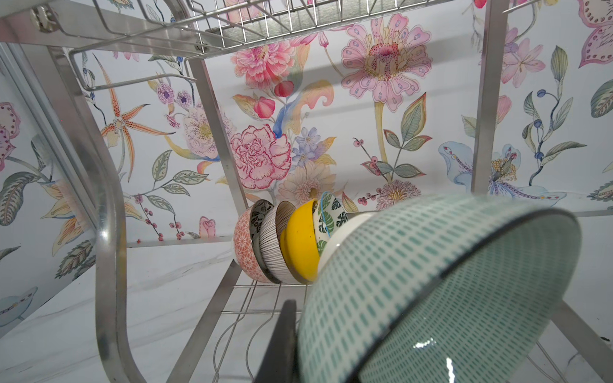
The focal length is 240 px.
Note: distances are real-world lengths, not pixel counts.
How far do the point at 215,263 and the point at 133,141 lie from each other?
0.32m

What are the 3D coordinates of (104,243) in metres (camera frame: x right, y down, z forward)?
(-0.157, 0.037, 0.188)

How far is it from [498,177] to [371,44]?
1.095ft

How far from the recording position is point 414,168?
0.47 meters

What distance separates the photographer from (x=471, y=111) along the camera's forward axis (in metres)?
0.42

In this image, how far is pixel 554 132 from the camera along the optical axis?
409mm

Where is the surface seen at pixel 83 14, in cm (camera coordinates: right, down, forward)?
(-15.8, -11.7, 16.4)

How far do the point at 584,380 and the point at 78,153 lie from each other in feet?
1.53

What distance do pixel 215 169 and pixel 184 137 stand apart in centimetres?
9.0

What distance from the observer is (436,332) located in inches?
4.65

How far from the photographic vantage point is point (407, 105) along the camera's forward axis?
429mm

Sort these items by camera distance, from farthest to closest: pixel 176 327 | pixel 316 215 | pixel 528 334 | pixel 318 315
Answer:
pixel 176 327
pixel 316 215
pixel 528 334
pixel 318 315

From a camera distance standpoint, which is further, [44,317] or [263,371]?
[44,317]

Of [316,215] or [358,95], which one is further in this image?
[358,95]

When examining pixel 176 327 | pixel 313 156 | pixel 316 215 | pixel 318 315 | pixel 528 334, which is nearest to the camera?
pixel 318 315

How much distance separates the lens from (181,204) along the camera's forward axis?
23.03 inches

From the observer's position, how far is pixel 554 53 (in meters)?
0.36

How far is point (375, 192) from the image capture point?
49.8 centimetres

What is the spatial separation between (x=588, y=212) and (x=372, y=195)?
37.5cm

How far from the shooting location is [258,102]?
1.503ft

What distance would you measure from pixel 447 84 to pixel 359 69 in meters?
0.15

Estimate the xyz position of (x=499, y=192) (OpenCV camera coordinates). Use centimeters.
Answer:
(37.4, 0.0, 46.4)
